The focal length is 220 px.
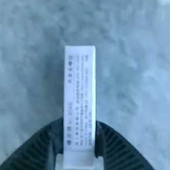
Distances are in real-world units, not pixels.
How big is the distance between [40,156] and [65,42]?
6.5 cm

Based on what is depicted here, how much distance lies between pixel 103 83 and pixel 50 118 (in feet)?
0.125

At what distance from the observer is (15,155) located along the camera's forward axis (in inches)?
3.80

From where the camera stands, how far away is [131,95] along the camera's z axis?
13.1cm

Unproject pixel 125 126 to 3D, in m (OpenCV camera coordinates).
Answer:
(0.024, 0.025, 0.133)

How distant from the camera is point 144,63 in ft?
0.423

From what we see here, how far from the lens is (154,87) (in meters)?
0.130

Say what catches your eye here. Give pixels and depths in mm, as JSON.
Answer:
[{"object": "printed label", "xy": [79, 100], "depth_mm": 113}]

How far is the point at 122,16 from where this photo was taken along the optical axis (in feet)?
0.416

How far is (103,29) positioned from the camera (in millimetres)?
128

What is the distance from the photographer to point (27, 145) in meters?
0.103

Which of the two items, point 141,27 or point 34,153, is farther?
point 141,27

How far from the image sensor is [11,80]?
0.133 m

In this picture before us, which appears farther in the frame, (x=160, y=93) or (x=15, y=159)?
(x=160, y=93)

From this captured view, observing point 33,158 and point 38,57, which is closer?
point 33,158

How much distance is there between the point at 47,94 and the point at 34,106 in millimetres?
11

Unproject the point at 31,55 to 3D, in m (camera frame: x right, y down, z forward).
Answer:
(-0.031, -0.017, 0.131)

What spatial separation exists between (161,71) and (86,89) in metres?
0.048
